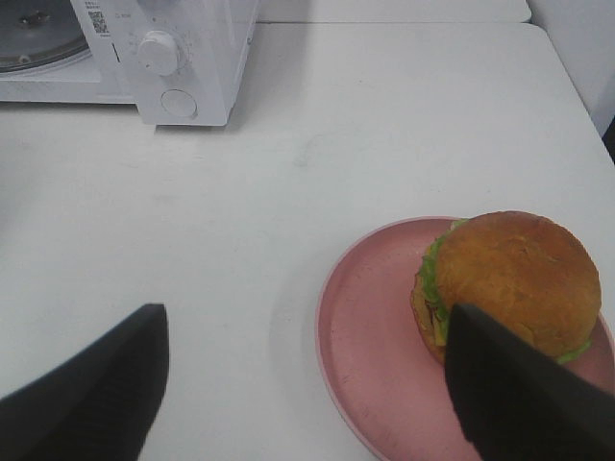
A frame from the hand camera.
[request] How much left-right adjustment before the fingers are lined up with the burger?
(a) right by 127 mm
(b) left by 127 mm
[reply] a
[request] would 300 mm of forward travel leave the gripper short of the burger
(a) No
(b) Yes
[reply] a
